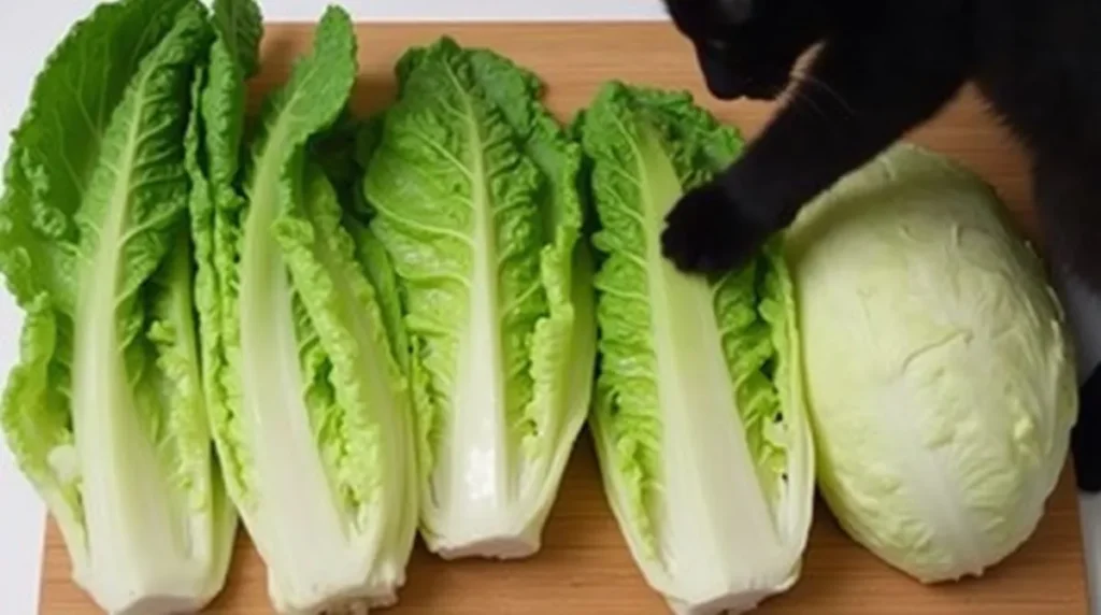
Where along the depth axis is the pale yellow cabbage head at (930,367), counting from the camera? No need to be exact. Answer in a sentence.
The pale yellow cabbage head at (930,367) sits about 1157 millimetres away.
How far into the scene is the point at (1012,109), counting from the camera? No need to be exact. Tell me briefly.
Close to 1155 millimetres.
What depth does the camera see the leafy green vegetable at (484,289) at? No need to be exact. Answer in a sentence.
It's 1196 millimetres away.
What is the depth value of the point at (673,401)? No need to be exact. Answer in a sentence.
The point at (673,401) sits about 1182 millimetres away.
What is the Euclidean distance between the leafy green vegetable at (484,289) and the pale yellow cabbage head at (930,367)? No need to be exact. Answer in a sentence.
It comes to 195 millimetres.
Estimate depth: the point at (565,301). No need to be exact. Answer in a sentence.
Its depth is about 1192 millimetres.
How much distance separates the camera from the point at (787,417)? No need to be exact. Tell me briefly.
Somewhere near 1189 millimetres.
